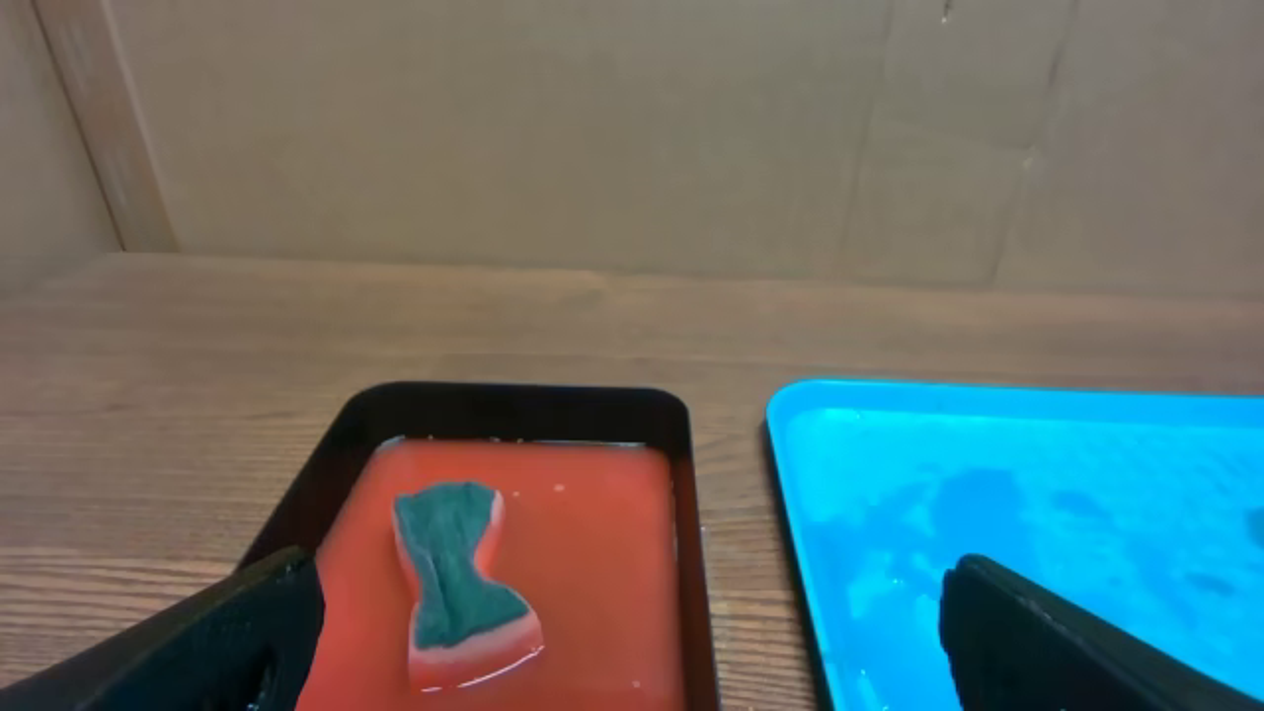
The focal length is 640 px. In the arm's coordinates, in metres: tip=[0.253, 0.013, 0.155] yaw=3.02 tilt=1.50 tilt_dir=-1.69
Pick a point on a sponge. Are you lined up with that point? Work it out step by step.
Sponge: pixel (476, 632)
Where the gripper would land if lowered vertically: below the picture
Offset right in the picture ≈ -0.053 m
Offset up in the picture ≈ 0.090 m
Picture right, in the arm's axes = (cos(yaw), sin(yaw)) = (cos(3.02), sin(3.02)) = (-0.993, 0.121)
Picture up, in the arm's axes = (-sin(yaw), cos(yaw)) = (-0.121, -0.993)
Move = offset right × picture right + offset up × picture up = -0.053 × (-0.993, 0.121) + 0.090 × (-0.121, -0.993) = (0.042, -0.096) m
New position = tip + move = (0.253, 0.013) + (0.042, -0.096) = (0.295, -0.083) m
Length of the move = √(0.042² + (-0.096)²) = 0.105 m
Lined up (within 0.02 m)? 0.105 ≥ 0.02, so no
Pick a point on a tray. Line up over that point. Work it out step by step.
Tray: pixel (1095, 486)
Where the gripper would land if lowered vertically: below the picture
Offset right in the picture ≈ 0.266 m
Offset up in the picture ≈ 0.210 m
Picture right, in the arm's axes = (cos(yaw), sin(yaw)) = (cos(3.02), sin(3.02)) = (-0.993, 0.121)
Picture up, in the arm's axes = (-sin(yaw), cos(yaw)) = (-0.121, -0.993)
Move = offset right × picture right + offset up × picture up = 0.266 × (-0.993, 0.121) + 0.210 × (-0.121, -0.993) = (-0.290, -0.176) m
New position = tip + move = (0.253, 0.013) + (-0.290, -0.176) = (-0.037, -0.163) m
Length of the move = √((-0.290)² + (-0.176)²) = 0.339 m
Lined up already (within 0.02 m)? 0.339 ≥ 0.02, so no
